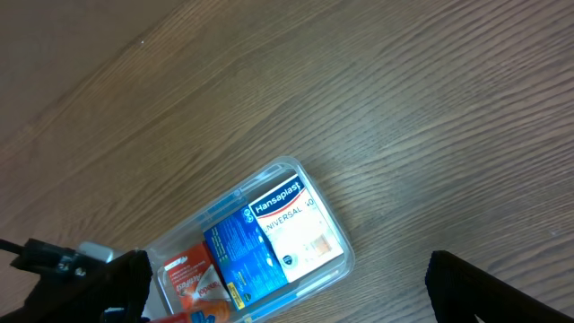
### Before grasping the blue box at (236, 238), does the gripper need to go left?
Yep

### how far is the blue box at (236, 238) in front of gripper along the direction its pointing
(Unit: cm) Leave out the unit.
23.0

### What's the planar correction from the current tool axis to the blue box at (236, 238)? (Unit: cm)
6.4 left, 17.8 down

